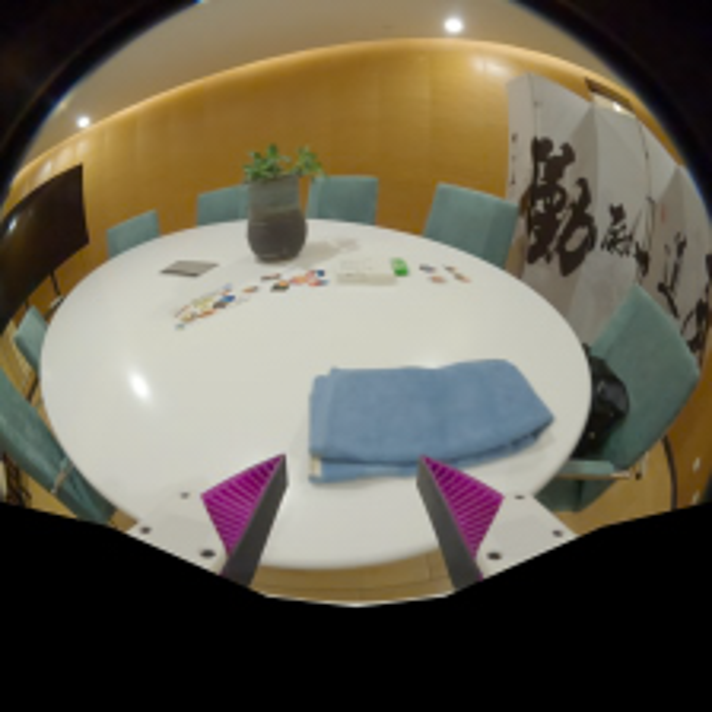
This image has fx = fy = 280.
Q: Give the depth of the point at (481,246) relative to the camera.
A: around 119.2 centimeters
Q: Under 100 centimeters from the camera, the point at (316,147)?
A: no
Q: Which is farther out, the point at (500,360) or the point at (494,274)?
A: the point at (494,274)
Q: Which is at a greater distance from the camera, the point at (462,313) or the point at (255,373)?
A: the point at (462,313)
Q: How far is the point at (360,294) from where the picture was taken?
A: around 66.7 centimeters
Q: If you measured straight from the point at (500,360) to the point at (255,373) with a ruler, what would you get?
A: around 42.7 centimeters
